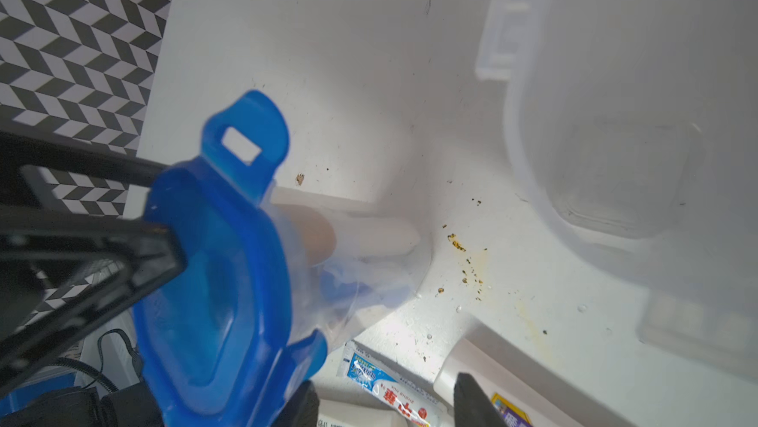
Side of the lid near [224, 372] with respect to the end effector: left or right?
(a) right (b) left
b
How far do I need to slide sideways to line up with the toothpaste tube near [393, 390]?
0.017 meters to the right
Report the distance the toothpaste tube near [393, 390] lies ahead of the fingertips along the gripper's heading.
(a) 0.075 meters (b) 0.165 meters (c) 0.051 meters (d) 0.111 meters
a
